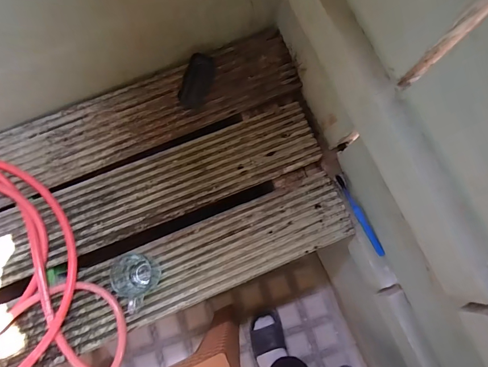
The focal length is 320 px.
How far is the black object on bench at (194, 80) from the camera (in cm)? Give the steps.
Edges: (205, 54), (187, 109)
Actual size across the view ≈ 12.0 cm
Size in the image = √((205 − 187)² + (109 − 54)²) = 58 px
Distance = focal length × actual size / size in the image = 320 × 12.0 / 58 = 66.2 cm
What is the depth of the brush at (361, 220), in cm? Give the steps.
Edges: (338, 174), (382, 256)
Actual size across the view ≈ 19.1 cm
Size in the image = √((382 − 338)² + (256 − 174)²) = 93 px
Distance = focal length × actual size / size in the image = 320 × 19.1 / 93 = 65.7 cm
